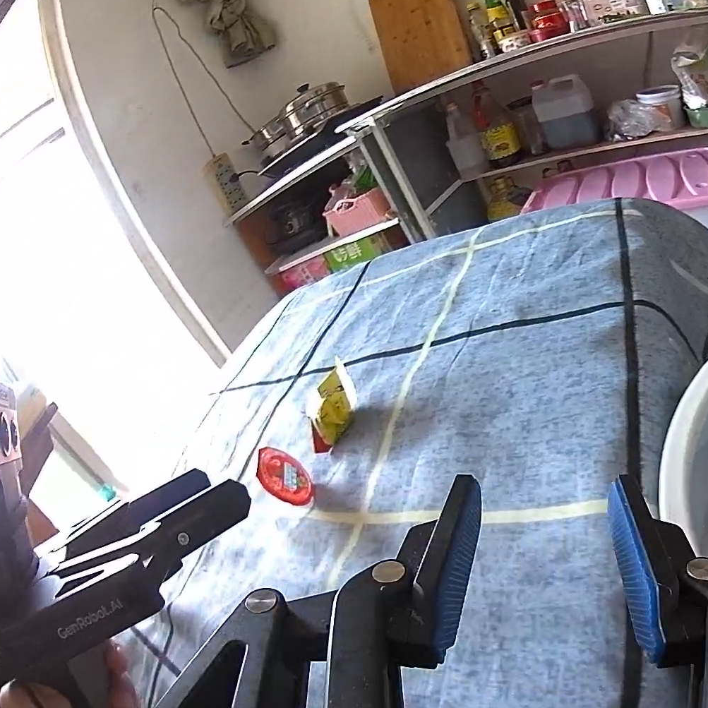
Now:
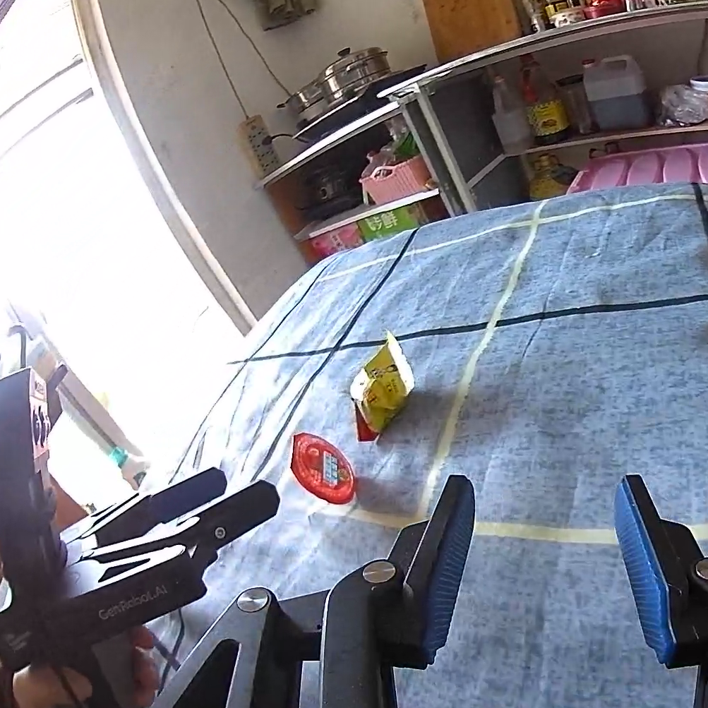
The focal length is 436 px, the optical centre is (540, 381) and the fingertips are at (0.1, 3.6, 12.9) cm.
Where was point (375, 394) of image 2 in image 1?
[326, 411]
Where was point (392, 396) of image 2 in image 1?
[340, 412]
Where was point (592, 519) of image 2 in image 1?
[497, 503]
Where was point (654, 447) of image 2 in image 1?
[550, 439]
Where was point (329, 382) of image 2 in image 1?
[292, 406]
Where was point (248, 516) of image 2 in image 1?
[215, 519]
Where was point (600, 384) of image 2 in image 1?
[510, 389]
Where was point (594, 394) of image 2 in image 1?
[504, 398]
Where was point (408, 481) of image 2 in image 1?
[354, 483]
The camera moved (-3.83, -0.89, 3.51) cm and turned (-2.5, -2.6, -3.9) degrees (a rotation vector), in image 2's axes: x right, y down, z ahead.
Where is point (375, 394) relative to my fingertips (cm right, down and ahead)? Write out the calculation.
Same point in image 1: (326, 411)
Lens distortion: too large to triangulate
Depth by eye: about 25.6 cm
Right of the camera: about -10.2 cm
Down from the camera: about 0.8 cm
Offset = (right, down, depth) - fingertips = (-10.2, 0.8, 25.6) - (0.1, 3.6, 12.9) = (-10.3, -2.8, 12.7) cm
Between the fingers? no
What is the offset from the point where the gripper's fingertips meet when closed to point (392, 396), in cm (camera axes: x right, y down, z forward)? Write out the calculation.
Same point in image 1: (340, 412)
Lens distortion: too large to triangulate
Depth by eye: about 25.9 cm
Right of the camera: about -9.2 cm
Down from the camera: about 0.9 cm
Offset = (right, down, depth) - fingertips = (-9.2, 0.9, 25.9) - (0.1, 3.6, 12.9) = (-9.3, -2.7, 13.0) cm
Between the fingers? no
